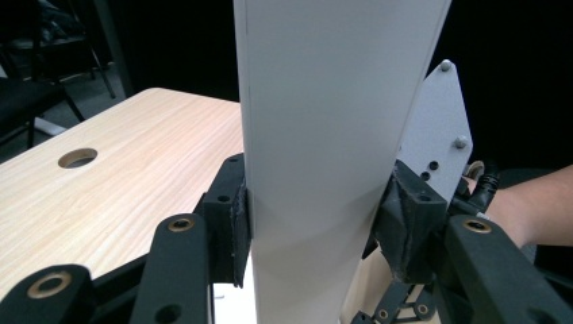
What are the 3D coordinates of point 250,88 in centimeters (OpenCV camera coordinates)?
(-0.8, -1.7, 6.6)

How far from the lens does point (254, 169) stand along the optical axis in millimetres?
79

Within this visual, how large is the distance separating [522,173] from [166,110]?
0.56 meters

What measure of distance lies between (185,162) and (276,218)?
0.35 m

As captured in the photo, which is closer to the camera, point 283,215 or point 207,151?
point 283,215

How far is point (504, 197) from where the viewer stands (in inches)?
8.90

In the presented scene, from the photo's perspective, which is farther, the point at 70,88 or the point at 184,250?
the point at 70,88

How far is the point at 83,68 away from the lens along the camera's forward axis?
189.5 cm

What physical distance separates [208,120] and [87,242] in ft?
0.88

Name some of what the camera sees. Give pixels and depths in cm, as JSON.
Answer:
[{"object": "upright post", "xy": [325, 135], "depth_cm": 7.2}]

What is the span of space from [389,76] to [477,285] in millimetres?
44

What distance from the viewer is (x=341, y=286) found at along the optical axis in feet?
0.36

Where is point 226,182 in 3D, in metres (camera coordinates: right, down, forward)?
(-0.017, 0.006, 0.083)

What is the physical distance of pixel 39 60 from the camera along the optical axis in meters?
1.08

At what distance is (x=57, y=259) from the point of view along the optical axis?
285 millimetres

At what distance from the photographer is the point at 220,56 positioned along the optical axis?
1.14 meters

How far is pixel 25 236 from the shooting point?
30.6 cm
